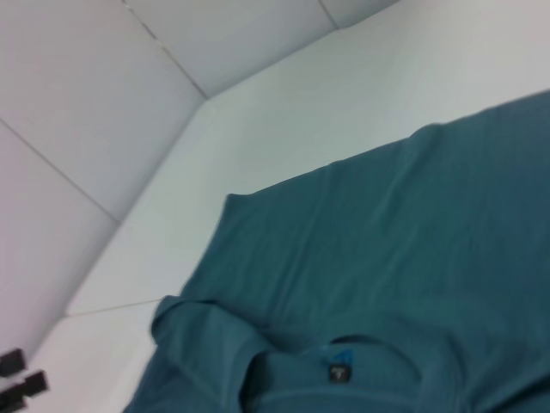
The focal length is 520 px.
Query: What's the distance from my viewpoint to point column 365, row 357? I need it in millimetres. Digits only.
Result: 395
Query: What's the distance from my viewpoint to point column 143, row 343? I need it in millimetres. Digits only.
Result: 633
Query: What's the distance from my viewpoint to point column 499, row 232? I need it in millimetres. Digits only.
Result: 399
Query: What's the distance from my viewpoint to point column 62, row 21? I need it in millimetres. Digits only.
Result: 993
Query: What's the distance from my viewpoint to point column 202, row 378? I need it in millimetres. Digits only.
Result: 509
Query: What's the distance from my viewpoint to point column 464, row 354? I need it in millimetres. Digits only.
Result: 345
